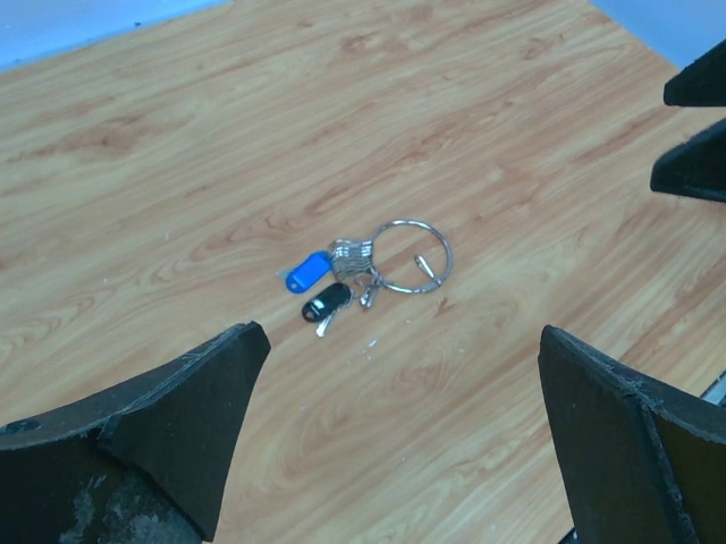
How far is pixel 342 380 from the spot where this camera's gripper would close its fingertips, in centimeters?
27.5

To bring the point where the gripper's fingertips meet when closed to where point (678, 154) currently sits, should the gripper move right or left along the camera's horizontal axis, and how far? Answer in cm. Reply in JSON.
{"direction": "right", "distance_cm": 10.4}

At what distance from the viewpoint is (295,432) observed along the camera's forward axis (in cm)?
39.1

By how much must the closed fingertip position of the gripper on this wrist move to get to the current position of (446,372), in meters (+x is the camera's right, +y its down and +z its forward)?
(0.062, 0.068, 0.271)

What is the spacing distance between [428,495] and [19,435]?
1.152ft

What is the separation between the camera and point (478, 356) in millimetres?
428

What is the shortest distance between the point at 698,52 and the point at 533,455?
639 mm

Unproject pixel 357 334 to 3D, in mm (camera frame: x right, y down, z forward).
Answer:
(-3, 55, 434)

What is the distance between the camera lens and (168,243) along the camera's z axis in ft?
1.55

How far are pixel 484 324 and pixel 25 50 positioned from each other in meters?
0.60

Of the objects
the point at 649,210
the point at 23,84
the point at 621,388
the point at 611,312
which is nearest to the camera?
the point at 621,388

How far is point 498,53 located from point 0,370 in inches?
24.91

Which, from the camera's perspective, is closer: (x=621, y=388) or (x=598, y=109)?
(x=621, y=388)

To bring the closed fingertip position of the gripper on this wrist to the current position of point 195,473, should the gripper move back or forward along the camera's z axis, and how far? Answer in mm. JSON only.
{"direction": "back", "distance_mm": 43}

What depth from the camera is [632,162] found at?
0.55 meters

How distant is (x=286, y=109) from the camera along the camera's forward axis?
564mm

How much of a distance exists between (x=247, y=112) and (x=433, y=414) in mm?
383

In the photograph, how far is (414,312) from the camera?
0.45 metres

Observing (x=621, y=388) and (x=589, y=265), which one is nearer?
(x=621, y=388)

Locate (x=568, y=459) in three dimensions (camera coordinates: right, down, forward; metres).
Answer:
(0.051, 0.047, 0.117)

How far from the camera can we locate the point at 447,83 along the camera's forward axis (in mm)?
599

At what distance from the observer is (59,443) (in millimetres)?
65

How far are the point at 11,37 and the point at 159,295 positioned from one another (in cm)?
37.6

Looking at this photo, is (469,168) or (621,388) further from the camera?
(469,168)

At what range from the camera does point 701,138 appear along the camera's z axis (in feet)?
0.53

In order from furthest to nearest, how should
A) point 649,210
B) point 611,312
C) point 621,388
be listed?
1. point 649,210
2. point 611,312
3. point 621,388

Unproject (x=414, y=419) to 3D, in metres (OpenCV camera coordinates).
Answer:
(0.043, 0.121, 0.399)
